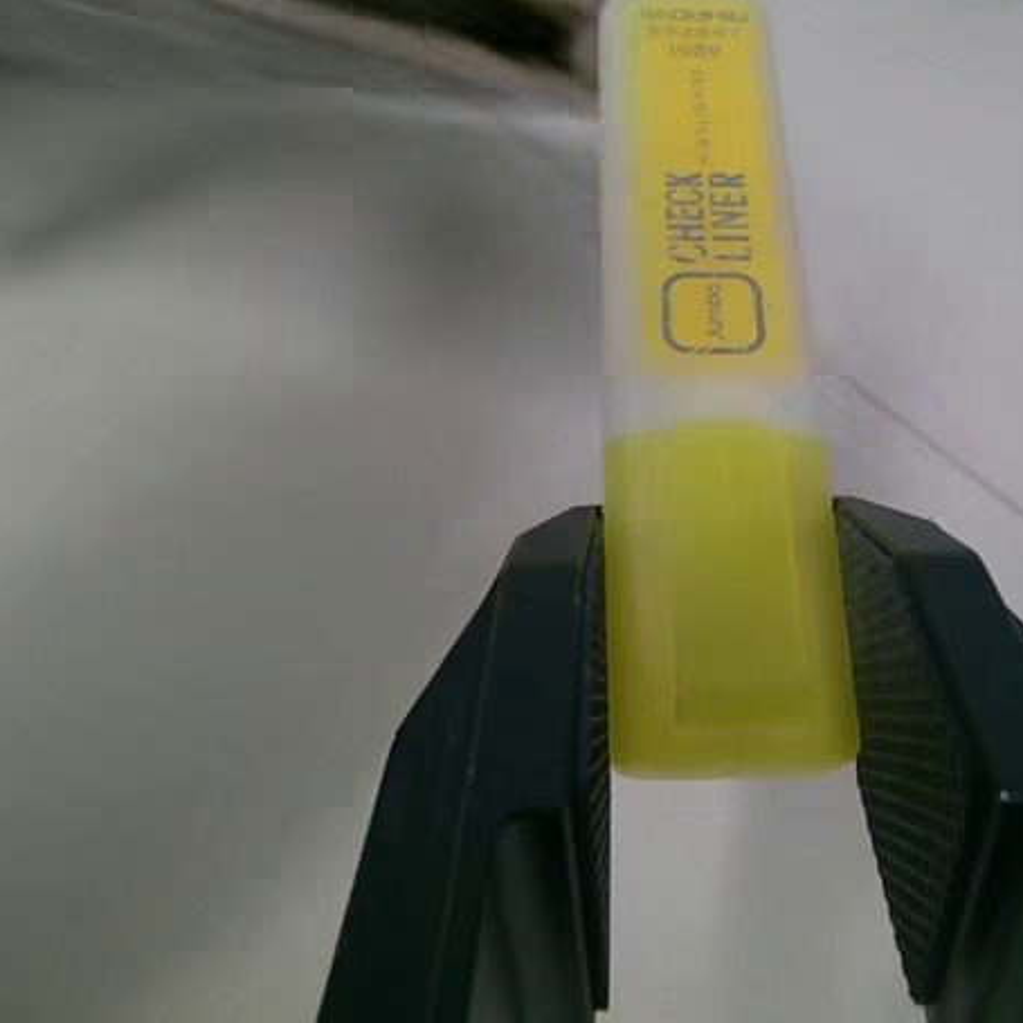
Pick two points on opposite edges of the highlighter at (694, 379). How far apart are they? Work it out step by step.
True size ~ 2.3 cm
Edge pixels: (608, 385), (810, 373)
Size in the image = sqrt((810 - 608)**2 + (385 - 373)**2) = 202 px
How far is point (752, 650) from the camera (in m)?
0.085
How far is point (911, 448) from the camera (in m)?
0.274
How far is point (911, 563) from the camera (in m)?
0.077
